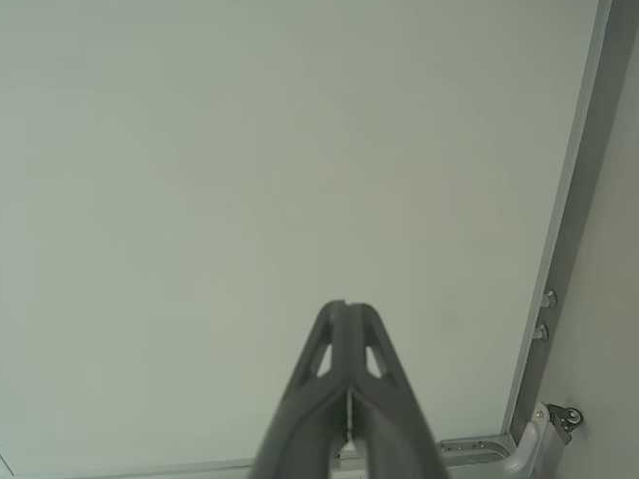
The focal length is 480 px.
the depth at the spot at column 578, row 415? Roughly is fine. 87 centimetres
From the camera's point of view, which is nearer: the spot at column 138, row 429 or the spot at column 359, row 246? The spot at column 359, row 246
What's the straight distance from the spot at column 578, row 415 over to the spot at column 93, row 432? Roughly is fine. 100 centimetres
Compute the depth of the spot at column 354, row 77 in camera coordinates. Roughly is fine. 70 centimetres
The spot at column 278, row 103 is it farther from camera than the spot at column 93, row 432? No
Estimate, in the real 3D scene, the distance from the spot at column 470, row 329 to the spot at column 359, row 246. Roughly is fine. 30 centimetres
